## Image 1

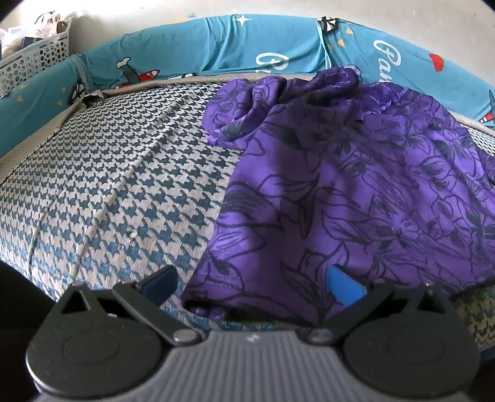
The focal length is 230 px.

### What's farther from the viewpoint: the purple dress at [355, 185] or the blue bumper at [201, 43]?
My answer is the blue bumper.

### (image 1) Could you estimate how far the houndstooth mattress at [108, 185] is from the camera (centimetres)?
Roughly 23.6 centimetres.

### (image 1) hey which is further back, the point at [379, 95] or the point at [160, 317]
I'd go with the point at [379, 95].

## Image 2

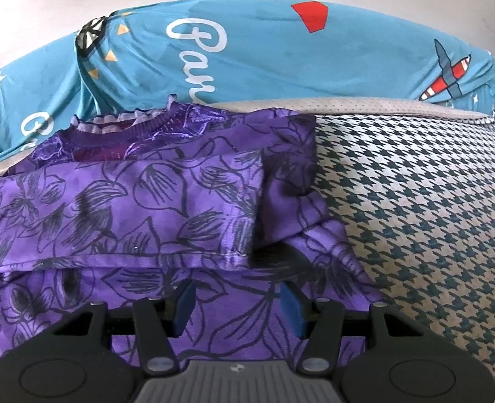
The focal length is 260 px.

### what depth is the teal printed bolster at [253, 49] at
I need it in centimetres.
About 33.6 centimetres from the camera.

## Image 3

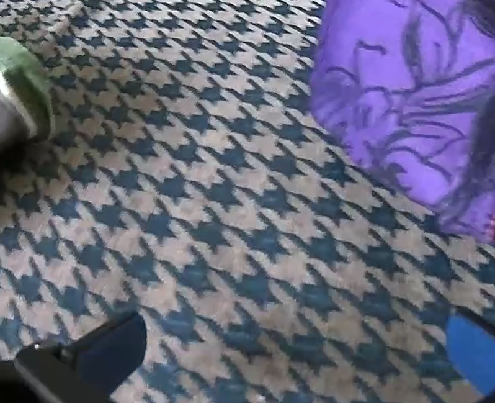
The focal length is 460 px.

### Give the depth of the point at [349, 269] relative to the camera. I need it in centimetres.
Roughly 18.2 centimetres from the viewpoint.

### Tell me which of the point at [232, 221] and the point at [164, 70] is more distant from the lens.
The point at [164, 70] is further away.

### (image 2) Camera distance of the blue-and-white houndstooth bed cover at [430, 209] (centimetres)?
24.1 centimetres.

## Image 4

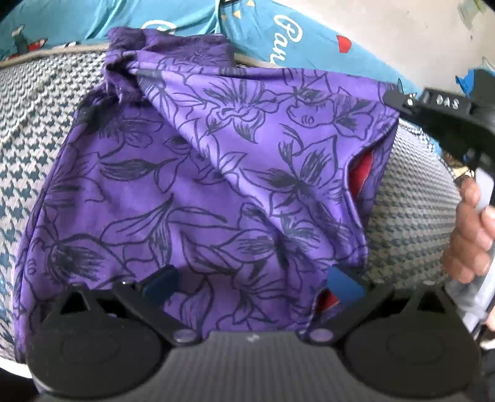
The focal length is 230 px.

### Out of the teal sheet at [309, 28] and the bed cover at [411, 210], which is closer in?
the bed cover

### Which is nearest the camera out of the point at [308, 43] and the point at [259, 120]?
Closer: the point at [259, 120]

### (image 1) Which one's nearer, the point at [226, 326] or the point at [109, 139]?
The point at [226, 326], by the look of it.

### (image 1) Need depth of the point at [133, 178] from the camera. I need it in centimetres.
It's about 24.3 centimetres away.

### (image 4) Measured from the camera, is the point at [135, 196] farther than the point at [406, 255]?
no

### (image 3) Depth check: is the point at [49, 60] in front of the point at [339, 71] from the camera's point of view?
no

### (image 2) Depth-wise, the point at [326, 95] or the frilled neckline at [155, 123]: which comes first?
The nearer one is the frilled neckline at [155, 123].

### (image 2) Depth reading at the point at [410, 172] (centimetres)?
I'd estimate 27.7 centimetres.

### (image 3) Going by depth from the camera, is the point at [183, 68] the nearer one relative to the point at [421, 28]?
no

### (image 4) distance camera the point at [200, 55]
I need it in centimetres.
Approximately 27.2 centimetres.

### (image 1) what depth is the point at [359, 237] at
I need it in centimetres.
I'd estimate 16.8 centimetres.

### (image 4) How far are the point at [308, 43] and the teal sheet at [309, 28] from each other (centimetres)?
That's roughly 4.5 centimetres.

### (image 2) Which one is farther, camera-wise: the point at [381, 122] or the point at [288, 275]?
The point at [381, 122] sits farther back.

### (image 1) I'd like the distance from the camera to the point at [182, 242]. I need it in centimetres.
The point at [182, 242] sits about 18.6 centimetres away.

